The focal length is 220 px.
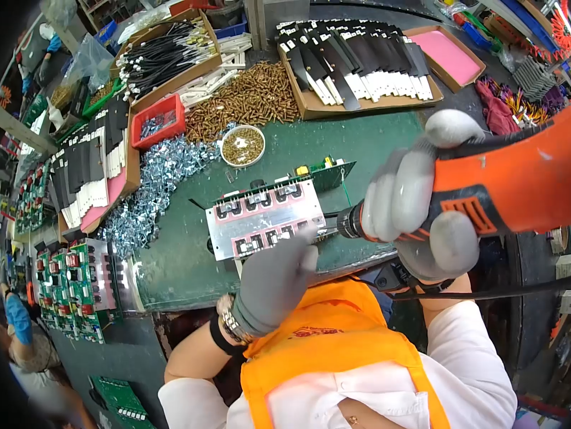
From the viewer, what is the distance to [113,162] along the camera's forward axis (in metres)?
0.436

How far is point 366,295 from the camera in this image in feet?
1.526

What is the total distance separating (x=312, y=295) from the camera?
0.466 meters

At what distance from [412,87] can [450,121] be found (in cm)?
57.9

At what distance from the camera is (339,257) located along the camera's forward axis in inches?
16.56

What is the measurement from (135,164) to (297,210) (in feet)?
1.315

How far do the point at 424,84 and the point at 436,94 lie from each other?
4.8 centimetres

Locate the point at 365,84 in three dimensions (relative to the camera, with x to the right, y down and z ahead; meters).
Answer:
(0.199, -0.332, 0.463)

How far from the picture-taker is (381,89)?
465 mm

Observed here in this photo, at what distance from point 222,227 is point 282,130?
271 millimetres

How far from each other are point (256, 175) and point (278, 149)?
75mm

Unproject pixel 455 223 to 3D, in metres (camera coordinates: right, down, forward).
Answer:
(0.071, 0.004, 0.072)

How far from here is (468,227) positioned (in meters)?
0.071

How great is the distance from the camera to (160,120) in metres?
0.462

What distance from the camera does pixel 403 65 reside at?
1.446 ft

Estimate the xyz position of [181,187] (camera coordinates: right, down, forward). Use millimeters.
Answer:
(-236, -58, 452)

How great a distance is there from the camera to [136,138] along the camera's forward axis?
42.6cm
